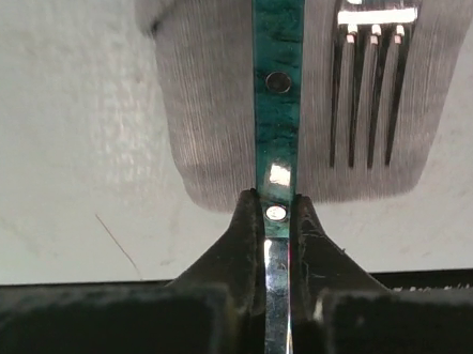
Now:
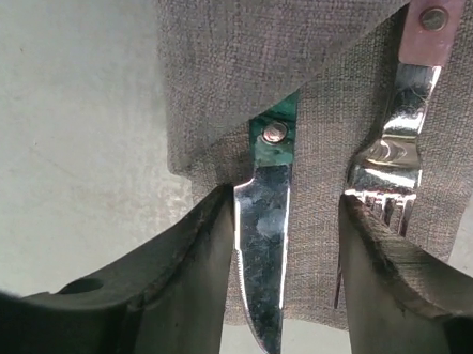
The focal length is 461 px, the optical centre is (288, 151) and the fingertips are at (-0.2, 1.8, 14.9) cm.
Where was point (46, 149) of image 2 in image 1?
out of view
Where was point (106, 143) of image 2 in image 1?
out of view
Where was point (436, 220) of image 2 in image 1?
[435, 55]
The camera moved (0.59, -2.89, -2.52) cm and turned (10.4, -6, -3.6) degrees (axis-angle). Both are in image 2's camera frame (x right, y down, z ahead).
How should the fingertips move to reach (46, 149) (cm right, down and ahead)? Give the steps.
Same point in image 1: out of view, so can't triangulate
Depth ≈ 15.2 cm
Right of the camera = (x - centre x) · depth / focal length = (46 - 288) · 15.2 / 461 = -8.0 cm
Down from the camera = (y - centre y) · depth / focal length = (149 - 151) · 15.2 / 461 = -0.1 cm
From the fingertips = (right, down, depth) - fingertips = (-8.0, -0.1, 15.2) - (-0.2, 1.8, 14.9) = (-7.8, -1.9, 0.3) cm
Between the fingers? no
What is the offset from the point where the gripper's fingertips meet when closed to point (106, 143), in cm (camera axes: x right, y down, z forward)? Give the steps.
Same point in image 1: out of view, so can't triangulate
Depth ≈ 15.2 cm
Right of the camera = (x - centre x) · depth / focal length = (106 - 288) · 15.2 / 461 = -6.0 cm
Down from the camera = (y - centre y) · depth / focal length = (143 - 151) · 15.2 / 461 = -0.3 cm
From the fingertips = (right, down, depth) - fingertips = (-6.0, -0.3, 15.2) - (-0.2, 1.8, 14.9) = (-5.8, -2.1, 0.3) cm
Between the fingers? no
